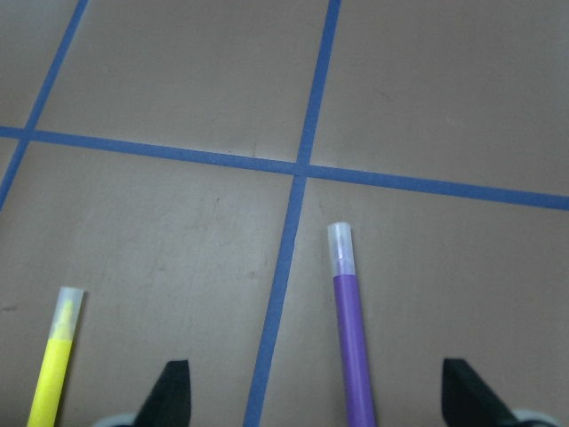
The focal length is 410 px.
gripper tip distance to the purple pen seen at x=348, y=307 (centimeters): 10.2
